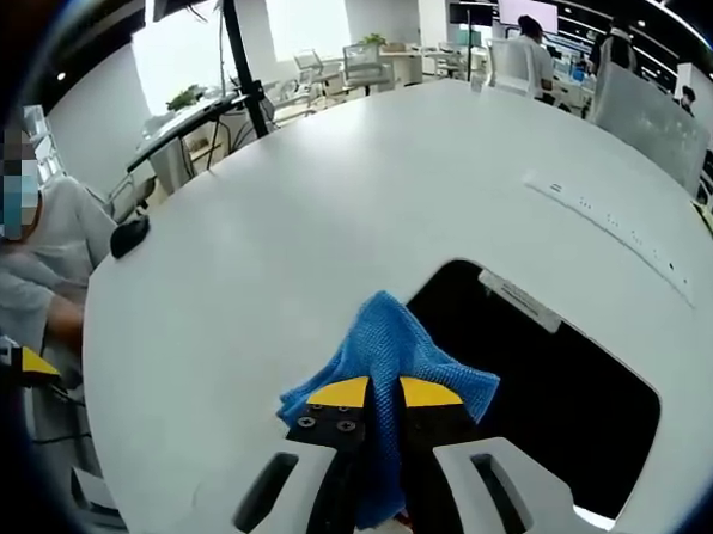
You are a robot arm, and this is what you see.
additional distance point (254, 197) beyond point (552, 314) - 159 millimeters.
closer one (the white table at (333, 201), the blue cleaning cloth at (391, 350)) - The blue cleaning cloth.
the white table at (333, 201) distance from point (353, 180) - 42 millimeters.
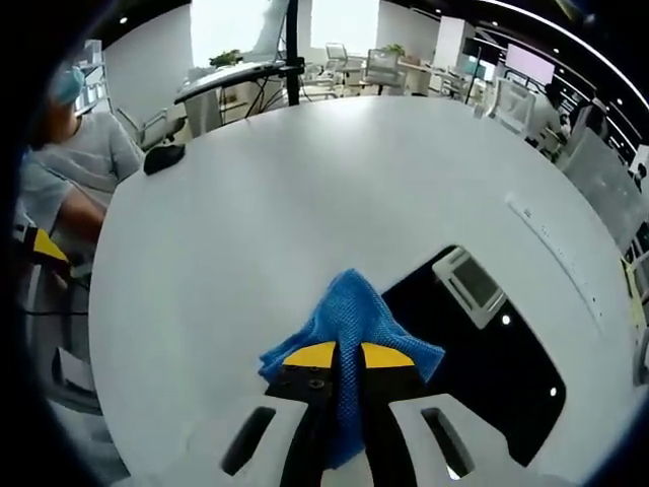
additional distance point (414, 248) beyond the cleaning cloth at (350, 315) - 70 millimeters.
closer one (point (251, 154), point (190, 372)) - Point (190, 372).
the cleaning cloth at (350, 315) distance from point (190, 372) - 133 millimeters.
